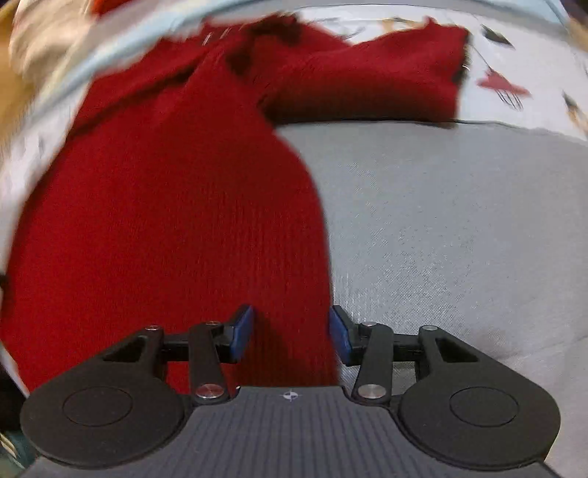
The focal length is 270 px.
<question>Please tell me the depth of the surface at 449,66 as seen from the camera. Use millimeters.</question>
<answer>225 millimeters</answer>
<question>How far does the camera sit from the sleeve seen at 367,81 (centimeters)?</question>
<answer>20.7 centimeters</answer>
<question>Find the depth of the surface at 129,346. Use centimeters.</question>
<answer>7.6 centimeters</answer>
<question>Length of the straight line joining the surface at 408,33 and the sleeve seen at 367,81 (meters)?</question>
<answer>0.167 meters</answer>
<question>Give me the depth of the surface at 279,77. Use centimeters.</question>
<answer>22.1 centimeters</answer>
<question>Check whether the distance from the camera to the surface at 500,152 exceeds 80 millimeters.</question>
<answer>yes</answer>
